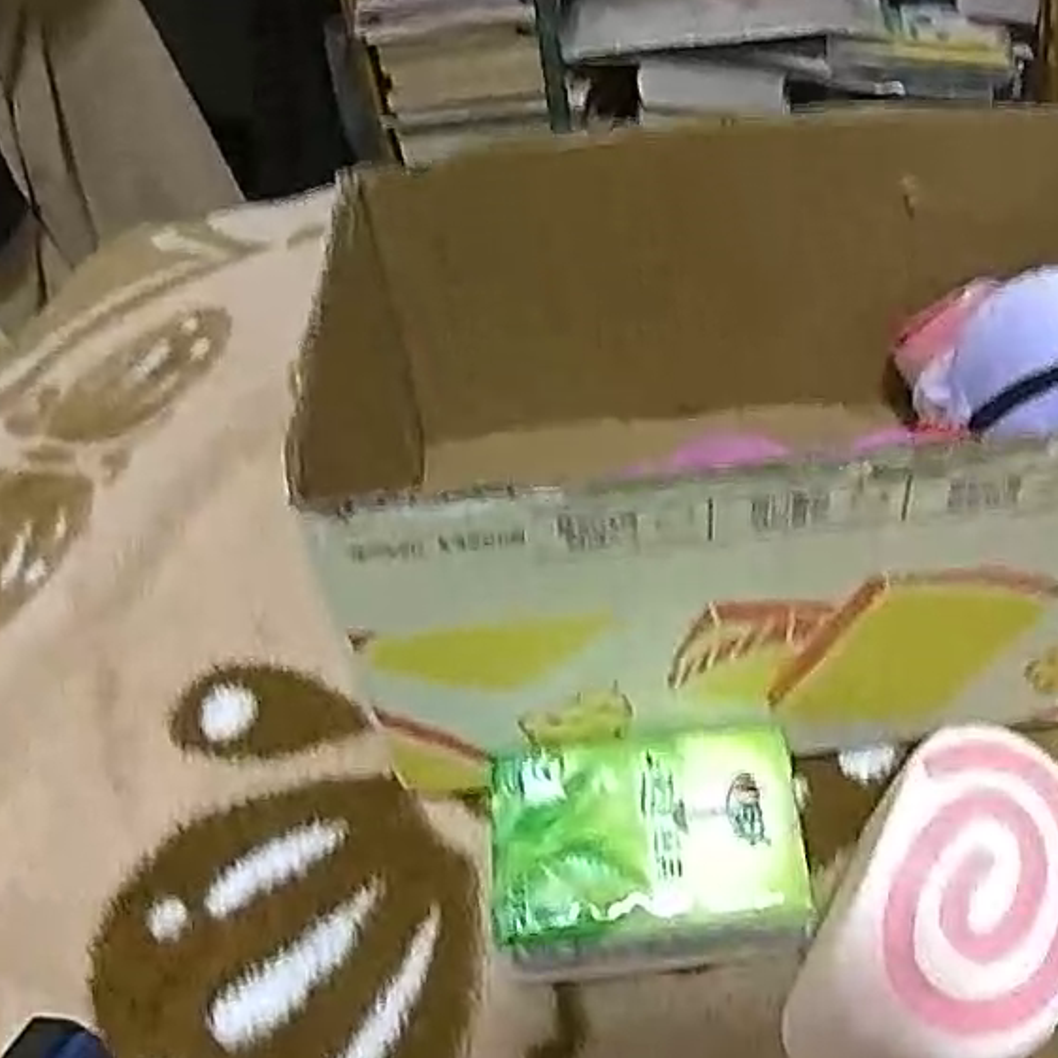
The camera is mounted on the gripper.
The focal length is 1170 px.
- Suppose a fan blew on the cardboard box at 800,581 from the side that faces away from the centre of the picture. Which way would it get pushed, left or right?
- left
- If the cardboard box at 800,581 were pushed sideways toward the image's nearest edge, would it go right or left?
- right
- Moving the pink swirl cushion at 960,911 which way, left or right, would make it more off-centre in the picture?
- right
